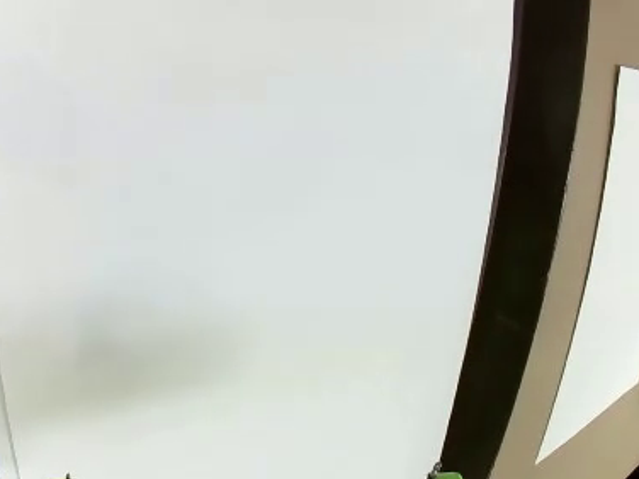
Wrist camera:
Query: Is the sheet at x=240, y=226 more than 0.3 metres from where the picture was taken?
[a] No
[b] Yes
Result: [a]
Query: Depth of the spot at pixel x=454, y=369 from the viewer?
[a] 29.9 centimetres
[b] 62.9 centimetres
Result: [a]
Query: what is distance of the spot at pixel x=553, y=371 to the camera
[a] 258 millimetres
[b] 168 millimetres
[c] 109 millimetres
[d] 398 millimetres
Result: [d]
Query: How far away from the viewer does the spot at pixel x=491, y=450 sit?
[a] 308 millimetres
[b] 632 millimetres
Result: [a]
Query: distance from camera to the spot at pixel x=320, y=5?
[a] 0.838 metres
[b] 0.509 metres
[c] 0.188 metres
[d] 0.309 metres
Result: [c]
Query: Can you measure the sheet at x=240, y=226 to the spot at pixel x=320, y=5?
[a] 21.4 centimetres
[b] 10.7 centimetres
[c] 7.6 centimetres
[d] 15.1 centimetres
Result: [c]
